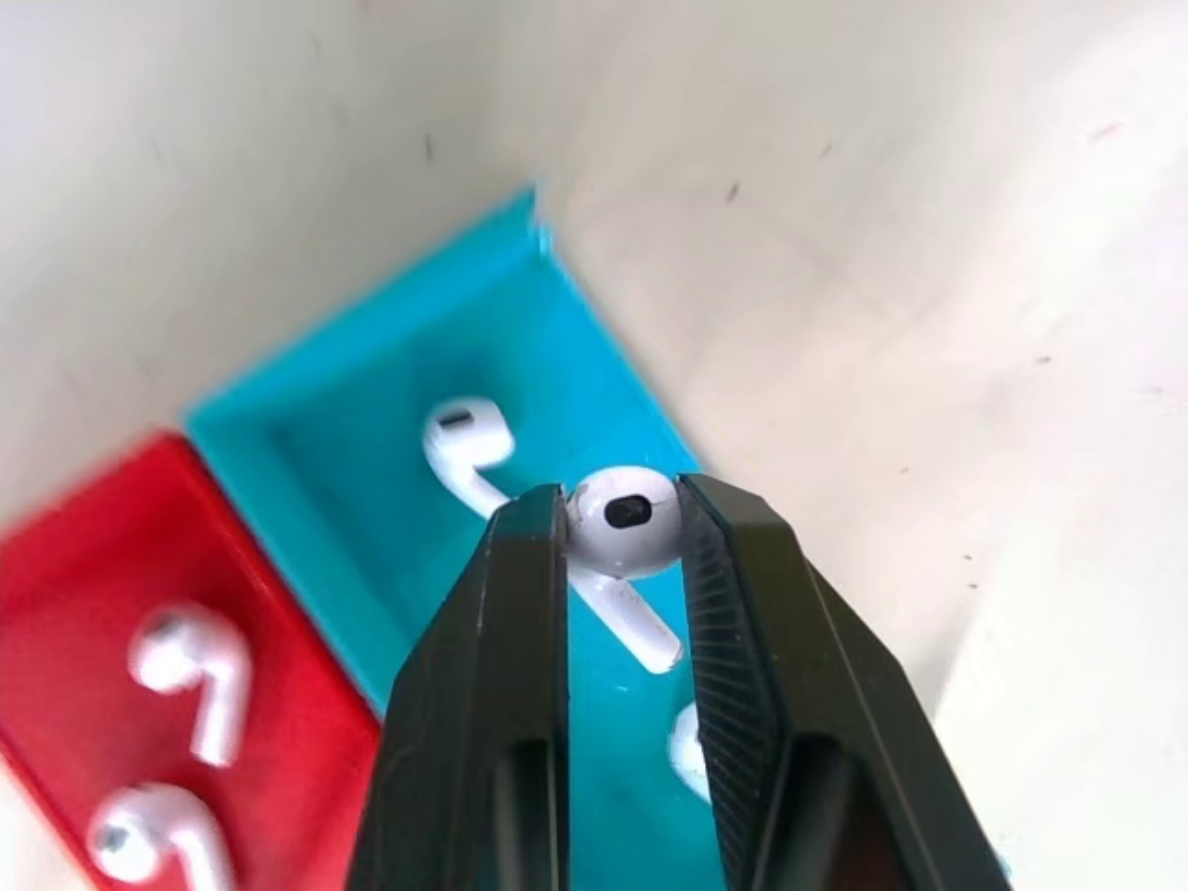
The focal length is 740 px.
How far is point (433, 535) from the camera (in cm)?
15.8
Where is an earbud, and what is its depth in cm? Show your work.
Pixel: (188, 648)
Endpoints: (156, 615), (242, 727)
Size in the image = √((242 - 156)² + (727 - 615)²) = 141 px
Physical size ≈ 2.9 cm
Depth = focal length × physical size / size in the image = 740 × 2.9 / 141 = 15.2 cm
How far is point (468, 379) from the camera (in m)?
0.159
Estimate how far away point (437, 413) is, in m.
0.152
